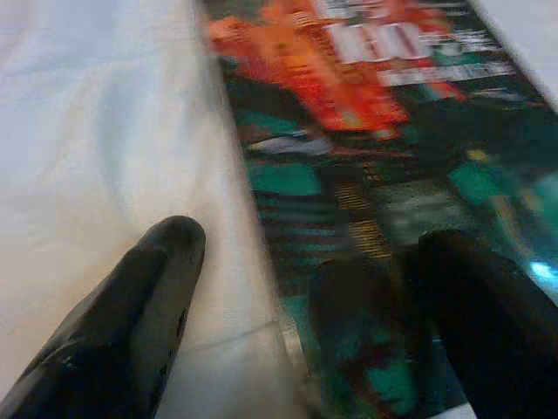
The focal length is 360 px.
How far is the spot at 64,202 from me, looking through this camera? 4.0 in
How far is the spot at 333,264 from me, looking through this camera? 3.8 in
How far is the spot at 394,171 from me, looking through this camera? 4.6 in
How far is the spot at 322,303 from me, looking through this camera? 3.6 in
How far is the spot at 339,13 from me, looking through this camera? 5.9 in
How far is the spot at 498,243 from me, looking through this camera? 4.3 in
